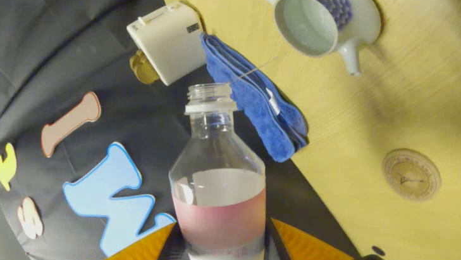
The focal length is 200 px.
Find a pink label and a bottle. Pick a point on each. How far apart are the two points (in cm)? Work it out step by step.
Pink label: pixel (219, 228), depth ≈ 10.0 cm
Bottle: pixel (219, 169), depth ≈ 10.1 cm
Difference across the image ≈ 3.8 cm
Depth difference = 10.1 - 10.0 = 0.1 cm
Distance = √(difference across the image² + depth difference²) = √(3.8² + 0.1²) = 3.8 cm
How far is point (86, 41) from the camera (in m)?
0.45
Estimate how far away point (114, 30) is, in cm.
46.9
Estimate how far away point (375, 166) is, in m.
0.25
